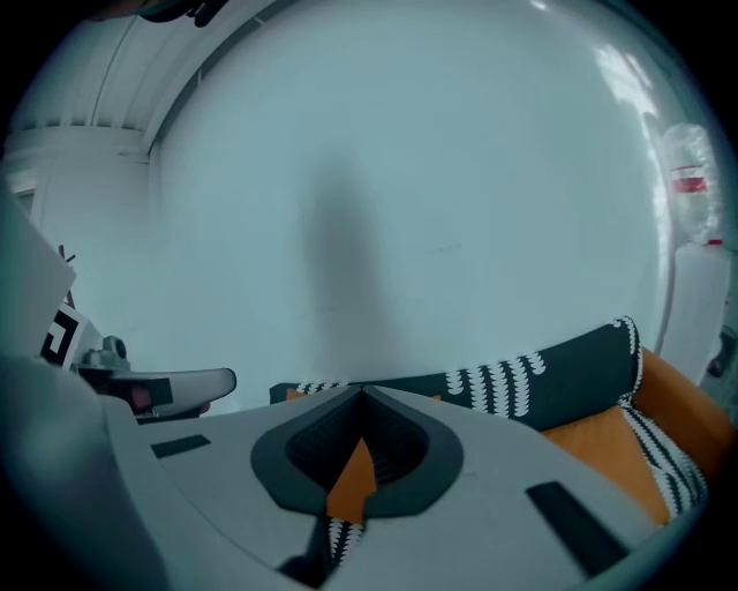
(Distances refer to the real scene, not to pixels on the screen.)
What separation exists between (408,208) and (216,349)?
47.99 inches

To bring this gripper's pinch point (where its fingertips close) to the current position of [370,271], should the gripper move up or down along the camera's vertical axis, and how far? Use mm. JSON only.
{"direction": "up", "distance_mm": 130}

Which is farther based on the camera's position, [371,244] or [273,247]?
[273,247]

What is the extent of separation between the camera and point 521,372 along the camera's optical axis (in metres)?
0.368

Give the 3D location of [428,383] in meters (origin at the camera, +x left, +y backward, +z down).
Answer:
(-0.182, -0.466, 0.247)

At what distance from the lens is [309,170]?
0.428 meters

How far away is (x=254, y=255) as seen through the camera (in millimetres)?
565

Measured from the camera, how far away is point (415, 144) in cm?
34.2

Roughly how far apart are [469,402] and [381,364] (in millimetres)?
294

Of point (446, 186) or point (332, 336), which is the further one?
point (332, 336)

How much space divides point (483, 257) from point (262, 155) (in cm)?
76.8

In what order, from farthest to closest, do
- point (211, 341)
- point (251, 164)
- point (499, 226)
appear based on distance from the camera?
point (211, 341), point (251, 164), point (499, 226)

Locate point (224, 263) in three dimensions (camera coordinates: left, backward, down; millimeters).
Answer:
(617, -625, -156)

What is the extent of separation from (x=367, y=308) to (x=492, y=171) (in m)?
0.498

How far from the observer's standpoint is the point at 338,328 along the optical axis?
21.82 inches

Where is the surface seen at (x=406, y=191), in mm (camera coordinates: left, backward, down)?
(-99, -386, -270)

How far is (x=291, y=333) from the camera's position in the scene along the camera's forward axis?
614 millimetres

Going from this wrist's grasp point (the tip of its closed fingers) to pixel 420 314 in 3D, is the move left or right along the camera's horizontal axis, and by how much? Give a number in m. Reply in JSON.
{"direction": "right", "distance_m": 0.156}

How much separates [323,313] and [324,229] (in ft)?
0.857

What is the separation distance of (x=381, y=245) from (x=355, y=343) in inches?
12.32

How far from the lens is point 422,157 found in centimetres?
34.9

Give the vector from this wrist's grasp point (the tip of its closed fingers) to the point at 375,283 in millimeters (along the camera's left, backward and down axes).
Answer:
(-31, -373, -98)

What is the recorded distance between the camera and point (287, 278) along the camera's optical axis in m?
0.553

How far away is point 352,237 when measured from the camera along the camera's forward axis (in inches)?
18.00

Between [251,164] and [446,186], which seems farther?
[251,164]

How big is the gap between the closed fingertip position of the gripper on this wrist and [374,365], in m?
0.480

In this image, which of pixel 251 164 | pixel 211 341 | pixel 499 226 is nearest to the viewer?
pixel 499 226
